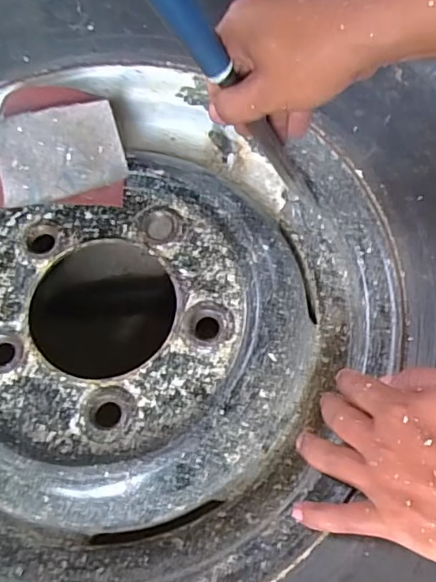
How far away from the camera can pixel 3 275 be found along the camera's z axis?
1.413 ft

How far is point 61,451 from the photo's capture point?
37.1 centimetres

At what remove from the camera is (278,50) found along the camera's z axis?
0.300 m

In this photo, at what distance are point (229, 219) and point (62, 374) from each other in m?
0.176

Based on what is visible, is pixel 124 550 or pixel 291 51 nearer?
pixel 291 51

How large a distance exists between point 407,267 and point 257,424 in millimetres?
158

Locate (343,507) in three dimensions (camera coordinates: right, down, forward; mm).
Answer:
(74, 128, 300)

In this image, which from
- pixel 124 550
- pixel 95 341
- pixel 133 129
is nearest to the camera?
pixel 124 550

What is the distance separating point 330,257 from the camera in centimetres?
43.7

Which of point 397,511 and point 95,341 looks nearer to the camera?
point 397,511

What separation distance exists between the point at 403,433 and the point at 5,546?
0.928 ft

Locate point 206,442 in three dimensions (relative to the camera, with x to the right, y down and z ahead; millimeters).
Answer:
(-8, 103, 352)

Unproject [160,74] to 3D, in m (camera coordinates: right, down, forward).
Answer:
(-0.051, -0.192, 0.472)

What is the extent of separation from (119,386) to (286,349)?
0.412 feet

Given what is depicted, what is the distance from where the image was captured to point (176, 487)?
351 millimetres

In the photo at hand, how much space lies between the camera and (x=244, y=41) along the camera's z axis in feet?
1.038

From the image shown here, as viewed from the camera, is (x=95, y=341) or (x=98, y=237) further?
(x=95, y=341)

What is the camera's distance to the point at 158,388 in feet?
1.264

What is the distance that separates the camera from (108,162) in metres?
0.432

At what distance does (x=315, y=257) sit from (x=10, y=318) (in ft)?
0.824

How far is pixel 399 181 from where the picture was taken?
1.294 ft

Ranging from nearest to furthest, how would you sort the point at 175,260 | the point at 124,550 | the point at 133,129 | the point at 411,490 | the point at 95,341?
the point at 411,490, the point at 124,550, the point at 175,260, the point at 133,129, the point at 95,341

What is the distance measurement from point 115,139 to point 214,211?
101mm
